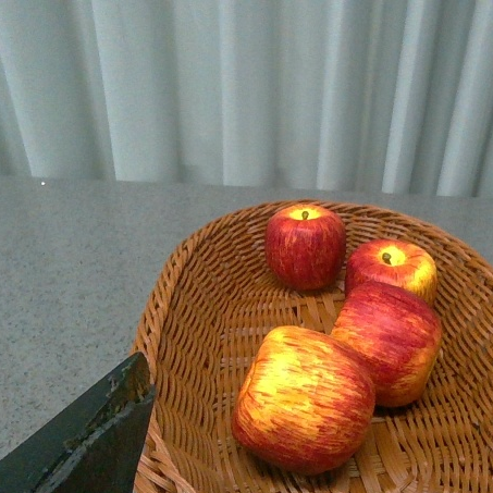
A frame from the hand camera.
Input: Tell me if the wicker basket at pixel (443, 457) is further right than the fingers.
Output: yes
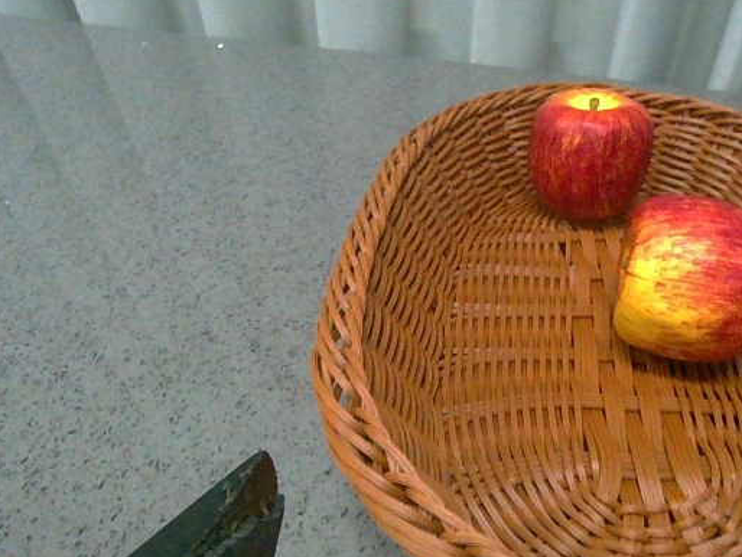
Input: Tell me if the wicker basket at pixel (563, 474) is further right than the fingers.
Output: yes
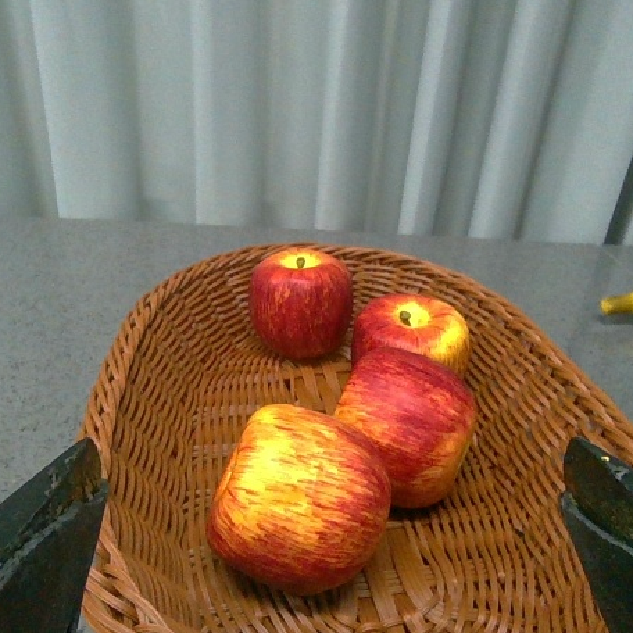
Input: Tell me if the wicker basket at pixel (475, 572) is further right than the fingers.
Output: yes
